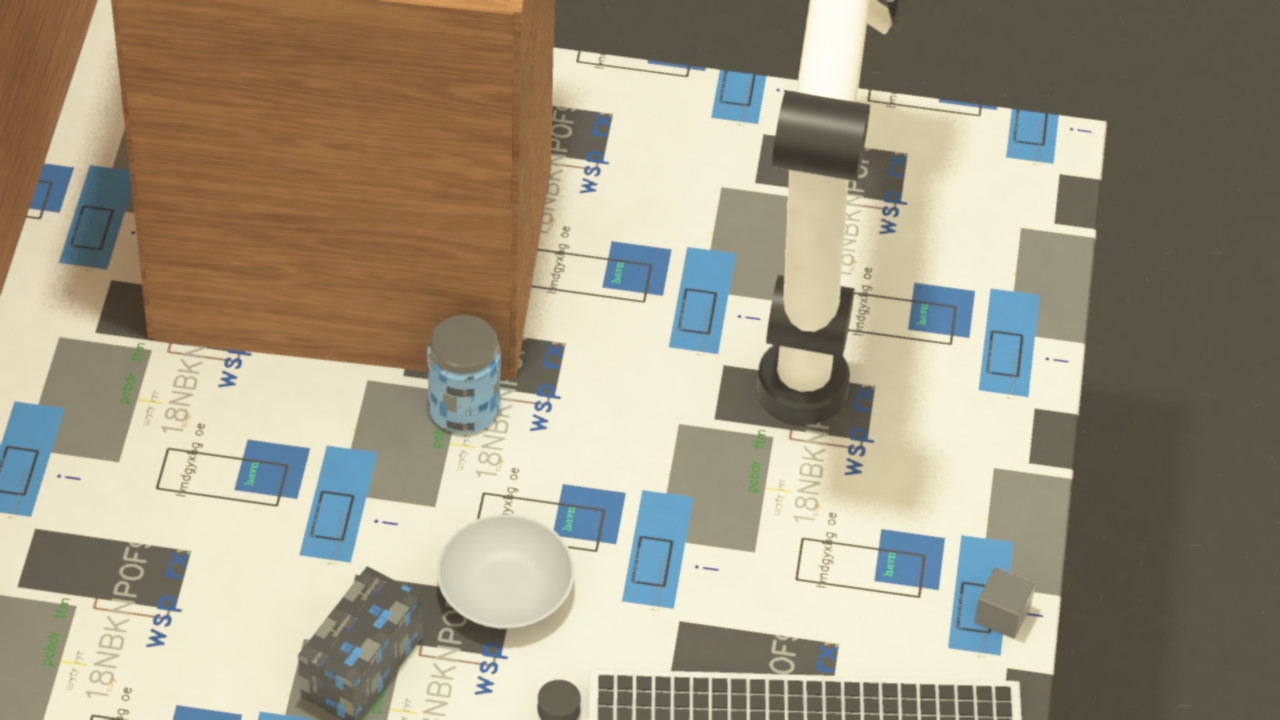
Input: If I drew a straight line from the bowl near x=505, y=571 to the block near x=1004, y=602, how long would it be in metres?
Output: Around 0.51 metres.
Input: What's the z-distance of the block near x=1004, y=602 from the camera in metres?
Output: Around 3.81 metres.
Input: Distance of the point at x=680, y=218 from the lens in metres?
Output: Around 4.17 metres.
